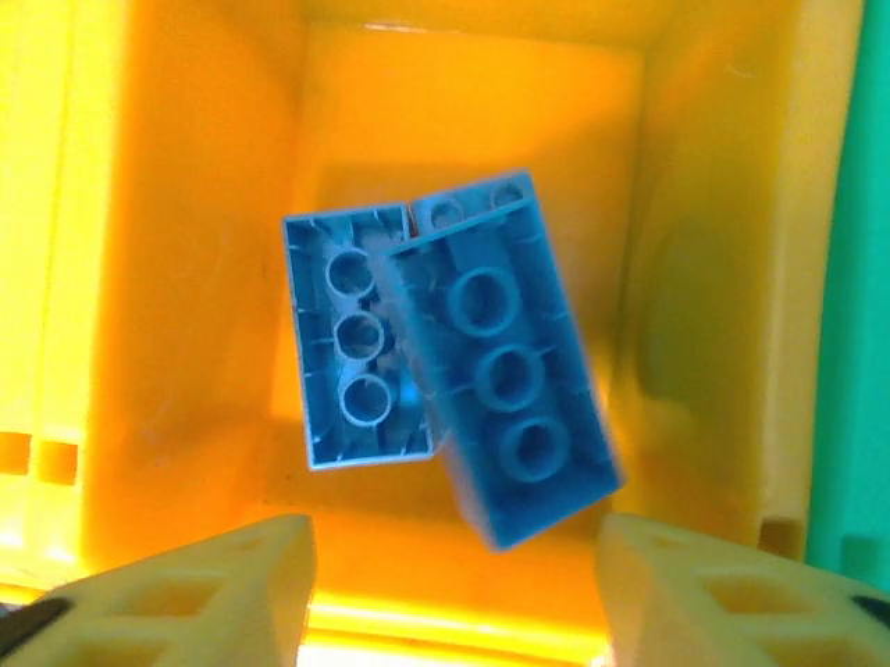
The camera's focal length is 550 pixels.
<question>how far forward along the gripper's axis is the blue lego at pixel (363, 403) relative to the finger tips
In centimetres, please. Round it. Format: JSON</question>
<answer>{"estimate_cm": 5}</answer>
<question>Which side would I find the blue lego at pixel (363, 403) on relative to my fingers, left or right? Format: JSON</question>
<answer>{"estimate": "left"}</answer>
